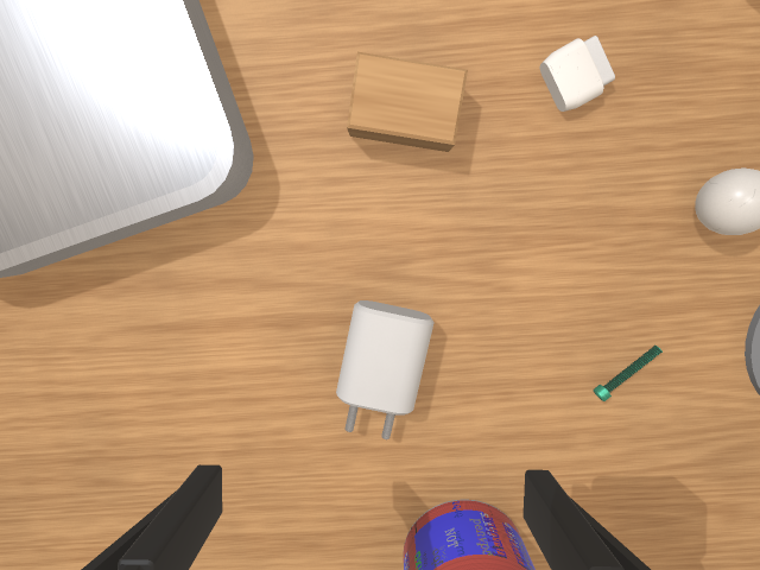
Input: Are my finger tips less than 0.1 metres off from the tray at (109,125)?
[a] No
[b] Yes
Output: [a] No
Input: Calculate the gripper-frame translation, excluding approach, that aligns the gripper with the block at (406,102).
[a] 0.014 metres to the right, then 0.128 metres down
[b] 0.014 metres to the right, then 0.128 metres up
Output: [b] 0.014 metres to the right, then 0.128 metres up
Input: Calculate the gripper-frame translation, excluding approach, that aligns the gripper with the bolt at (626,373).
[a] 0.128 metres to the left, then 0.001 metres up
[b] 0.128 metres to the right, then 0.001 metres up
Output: [b] 0.128 metres to the right, then 0.001 metres up
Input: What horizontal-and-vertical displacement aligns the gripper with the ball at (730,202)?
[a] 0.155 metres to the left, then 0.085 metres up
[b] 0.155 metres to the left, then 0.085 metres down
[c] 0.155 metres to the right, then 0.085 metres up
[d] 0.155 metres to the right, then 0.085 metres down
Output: [c] 0.155 metres to the right, then 0.085 metres up
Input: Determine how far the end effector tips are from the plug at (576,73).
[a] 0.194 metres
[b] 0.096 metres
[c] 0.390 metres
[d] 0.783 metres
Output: [a] 0.194 metres
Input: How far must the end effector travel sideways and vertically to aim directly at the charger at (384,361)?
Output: 0.004 metres to the right, then 0.013 metres up.
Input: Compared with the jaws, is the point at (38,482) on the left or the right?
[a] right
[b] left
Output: [b] left
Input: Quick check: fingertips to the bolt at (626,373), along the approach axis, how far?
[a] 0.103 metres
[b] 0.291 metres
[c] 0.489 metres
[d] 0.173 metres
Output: [a] 0.103 metres
